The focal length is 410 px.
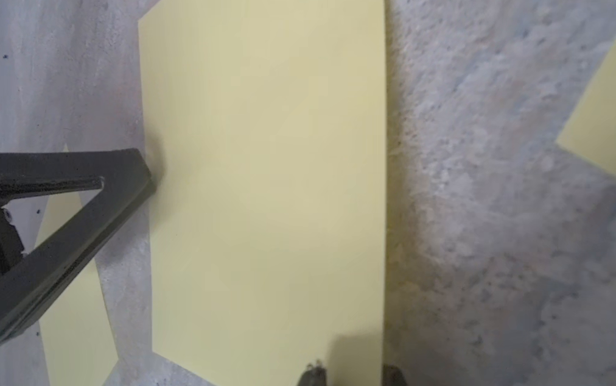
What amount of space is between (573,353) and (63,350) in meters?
0.342

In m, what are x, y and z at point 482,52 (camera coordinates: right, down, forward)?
(0.036, -0.027, 0.078)

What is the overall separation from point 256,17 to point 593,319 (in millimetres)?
117

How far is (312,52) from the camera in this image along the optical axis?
0.367ft

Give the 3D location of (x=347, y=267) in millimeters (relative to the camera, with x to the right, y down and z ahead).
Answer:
(11, 18, 108)

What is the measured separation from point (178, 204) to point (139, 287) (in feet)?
0.207

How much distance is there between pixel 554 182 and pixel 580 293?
0.018 meters

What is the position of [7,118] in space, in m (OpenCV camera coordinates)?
(-0.318, -0.077, 0.468)

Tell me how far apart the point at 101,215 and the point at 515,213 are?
160 millimetres

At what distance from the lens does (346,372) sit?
0.111 metres

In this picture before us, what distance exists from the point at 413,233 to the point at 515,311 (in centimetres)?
2.6

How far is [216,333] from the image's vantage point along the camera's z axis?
159 millimetres

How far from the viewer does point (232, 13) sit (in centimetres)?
14.1

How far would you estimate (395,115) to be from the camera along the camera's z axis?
9.5 cm

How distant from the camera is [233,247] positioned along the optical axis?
14.6cm

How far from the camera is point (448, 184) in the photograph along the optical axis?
87mm

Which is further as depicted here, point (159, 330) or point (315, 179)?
point (159, 330)

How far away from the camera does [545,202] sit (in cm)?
7.2

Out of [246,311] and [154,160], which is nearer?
[246,311]

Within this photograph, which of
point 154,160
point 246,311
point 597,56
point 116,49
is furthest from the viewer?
point 116,49

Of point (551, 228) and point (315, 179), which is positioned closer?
point (551, 228)

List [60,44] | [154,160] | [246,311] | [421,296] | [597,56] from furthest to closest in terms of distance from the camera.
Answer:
[60,44]
[154,160]
[246,311]
[421,296]
[597,56]

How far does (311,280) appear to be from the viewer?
0.387ft
